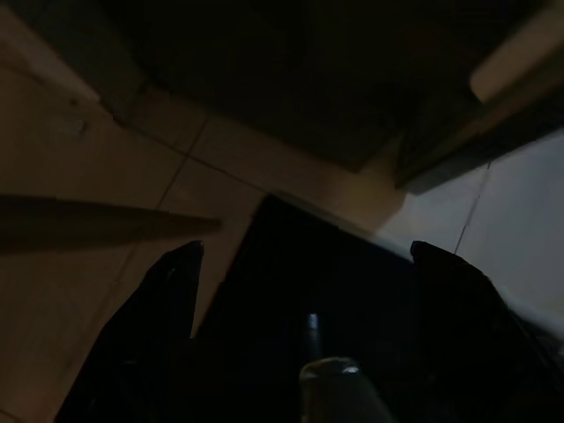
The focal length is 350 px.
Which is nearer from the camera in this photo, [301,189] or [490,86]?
[490,86]

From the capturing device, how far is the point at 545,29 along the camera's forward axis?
233 millimetres

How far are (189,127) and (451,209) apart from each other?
0.537m

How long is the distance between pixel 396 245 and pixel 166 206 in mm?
439

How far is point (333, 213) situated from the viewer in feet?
2.221

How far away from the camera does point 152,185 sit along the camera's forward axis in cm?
68.3

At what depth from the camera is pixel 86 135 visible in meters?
0.685

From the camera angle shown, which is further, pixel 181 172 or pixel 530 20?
pixel 181 172

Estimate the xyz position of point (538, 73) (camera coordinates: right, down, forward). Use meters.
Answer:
(0.199, -0.108, 0.270)

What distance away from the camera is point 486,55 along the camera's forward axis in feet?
0.902

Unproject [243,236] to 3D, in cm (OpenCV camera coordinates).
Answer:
(-7.1, 4.5, 66.6)

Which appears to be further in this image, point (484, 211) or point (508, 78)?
point (484, 211)

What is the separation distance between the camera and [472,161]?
18.17 inches

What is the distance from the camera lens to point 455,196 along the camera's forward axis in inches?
26.55

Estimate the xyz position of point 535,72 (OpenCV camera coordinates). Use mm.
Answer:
(197, -109, 270)

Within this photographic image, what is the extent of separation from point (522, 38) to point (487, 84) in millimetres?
62

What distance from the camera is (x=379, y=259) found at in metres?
0.658

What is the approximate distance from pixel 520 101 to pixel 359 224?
38.7 centimetres

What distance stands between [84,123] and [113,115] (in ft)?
0.196

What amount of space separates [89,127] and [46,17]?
0.283 m

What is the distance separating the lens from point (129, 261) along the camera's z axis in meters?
0.662
